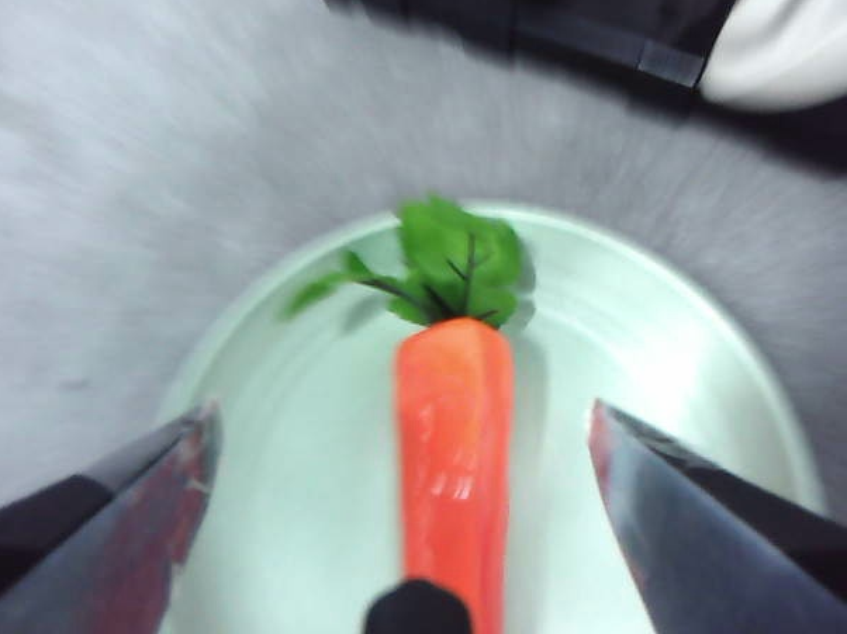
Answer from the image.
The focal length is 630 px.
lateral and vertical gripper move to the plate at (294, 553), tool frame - left: 3.7 cm, down: 8.5 cm
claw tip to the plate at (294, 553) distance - 10.6 cm
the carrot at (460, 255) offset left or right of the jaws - right: 1.7 cm
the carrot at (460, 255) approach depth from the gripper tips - 7.3 cm
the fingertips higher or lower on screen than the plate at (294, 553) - higher
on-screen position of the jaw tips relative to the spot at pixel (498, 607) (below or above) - above
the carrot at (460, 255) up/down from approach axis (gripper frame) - up: 1.3 cm
